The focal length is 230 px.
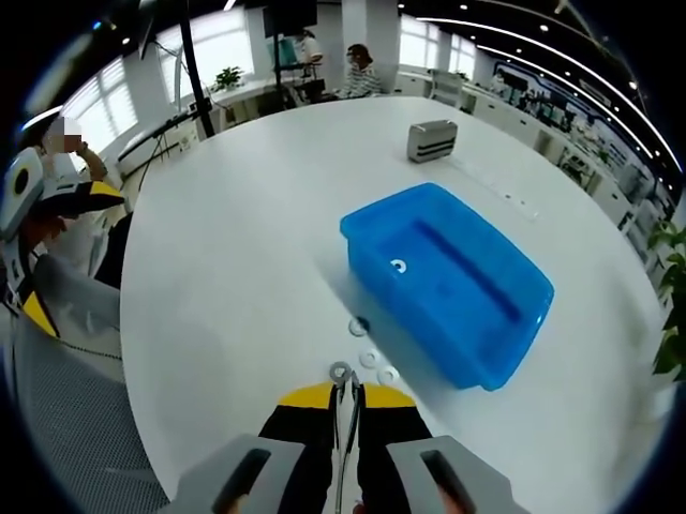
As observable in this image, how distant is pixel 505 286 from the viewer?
17.5cm

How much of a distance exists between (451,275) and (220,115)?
2.145 metres

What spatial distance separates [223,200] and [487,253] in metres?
0.335

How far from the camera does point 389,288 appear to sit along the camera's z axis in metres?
0.157

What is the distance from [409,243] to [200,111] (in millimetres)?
844

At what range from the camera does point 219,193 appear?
29.4 cm

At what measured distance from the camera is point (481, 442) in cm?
11.5

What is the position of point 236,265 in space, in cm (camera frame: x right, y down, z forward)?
(-11.2, -1.0, 21.4)

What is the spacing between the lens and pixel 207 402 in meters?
0.136

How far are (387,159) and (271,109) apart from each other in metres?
2.345

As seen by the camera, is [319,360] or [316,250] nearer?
[319,360]

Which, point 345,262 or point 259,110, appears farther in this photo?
point 259,110

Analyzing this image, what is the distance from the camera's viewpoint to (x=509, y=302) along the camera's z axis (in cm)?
17.5

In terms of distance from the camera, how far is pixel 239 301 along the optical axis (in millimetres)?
190

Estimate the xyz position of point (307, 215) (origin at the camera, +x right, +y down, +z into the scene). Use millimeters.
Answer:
(-44, -68, 253)

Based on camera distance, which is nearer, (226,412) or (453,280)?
(226,412)

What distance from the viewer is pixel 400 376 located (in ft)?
0.504

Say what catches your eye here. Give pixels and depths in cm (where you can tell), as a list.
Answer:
- washer [341,372]: 15.6 cm
- tweezers [344,412]
- blue container [450,285]: 19.5 cm
